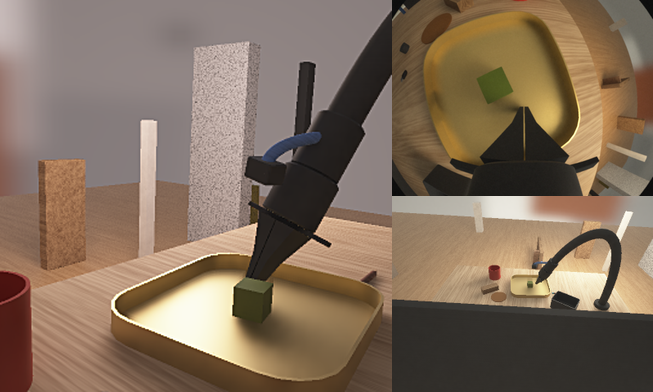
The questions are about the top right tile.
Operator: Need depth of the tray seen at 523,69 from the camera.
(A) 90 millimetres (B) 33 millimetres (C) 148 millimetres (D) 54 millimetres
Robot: (C)
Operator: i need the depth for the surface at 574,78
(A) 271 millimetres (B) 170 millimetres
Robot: (B)
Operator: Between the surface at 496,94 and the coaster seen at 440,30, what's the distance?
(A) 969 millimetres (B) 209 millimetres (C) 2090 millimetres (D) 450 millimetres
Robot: (B)
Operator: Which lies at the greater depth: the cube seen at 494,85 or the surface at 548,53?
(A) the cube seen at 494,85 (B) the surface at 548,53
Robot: (B)
